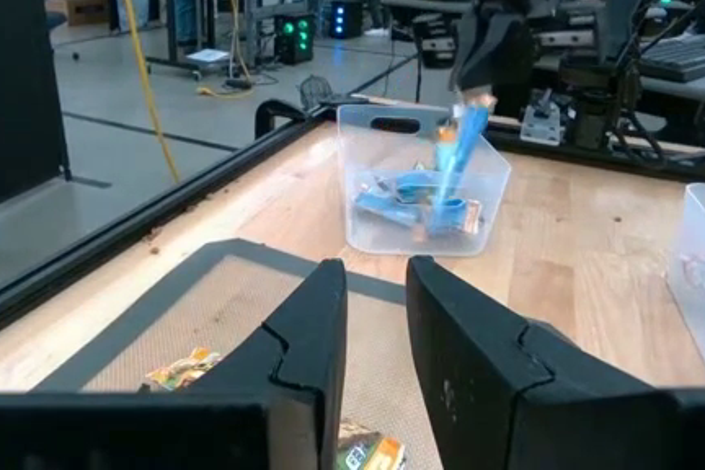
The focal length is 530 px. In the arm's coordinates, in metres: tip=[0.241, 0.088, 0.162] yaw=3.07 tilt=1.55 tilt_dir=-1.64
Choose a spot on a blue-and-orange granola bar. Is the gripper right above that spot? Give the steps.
Blue-and-orange granola bar: at (456, 152)
Going straight down, the gripper lands: below the image
Gap right in the image ≈ 0.109 m
Gap up in the image ≈ 0.348 m
Image right, in the arm's axes = (cos(yaw), sin(yaw)) = (cos(3.07), sin(3.07)) = (-0.997, 0.072)
Image up, in the arm's axes = (-sin(yaw), cos(yaw)) = (-0.072, -0.997)
Move = gap right * image right + gap up * image up = 0.109 * (-0.997, 0.072) + 0.348 * (-0.072, -0.997) = (-0.134, -0.339) m
New position = tip + move = (0.241, 0.088) + (-0.134, -0.339) = (0.107, -0.251) m
Distance to move = sqrt((-0.134)^2 + (-0.339)^2) = 0.365 m
Lined up (within 0.02 m)? 0.365 >= 0.02, so no
